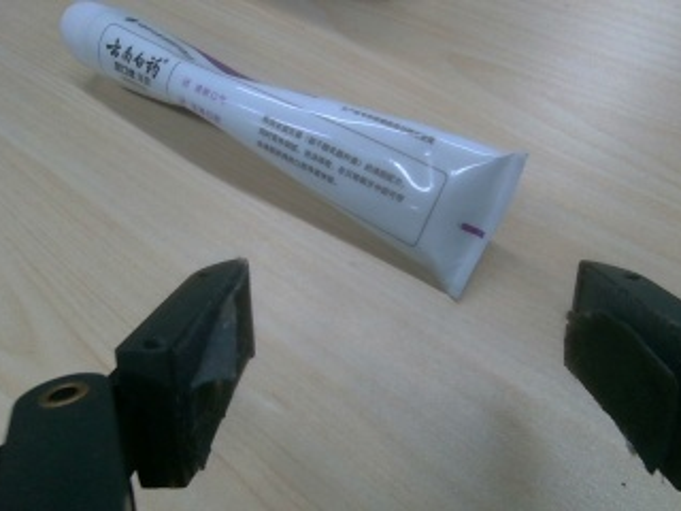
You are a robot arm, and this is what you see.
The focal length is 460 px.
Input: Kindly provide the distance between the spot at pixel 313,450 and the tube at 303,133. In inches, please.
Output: Approximately 3.7 inches.
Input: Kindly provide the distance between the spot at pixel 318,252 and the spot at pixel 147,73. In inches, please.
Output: Approximately 3.7 inches.
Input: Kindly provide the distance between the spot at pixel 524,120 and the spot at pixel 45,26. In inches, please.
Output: Approximately 9.5 inches.
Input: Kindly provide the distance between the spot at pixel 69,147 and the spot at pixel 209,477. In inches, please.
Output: Approximately 5.8 inches.
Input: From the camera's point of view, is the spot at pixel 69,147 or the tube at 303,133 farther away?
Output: The spot at pixel 69,147.
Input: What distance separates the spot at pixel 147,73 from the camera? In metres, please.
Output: Approximately 0.175 metres.
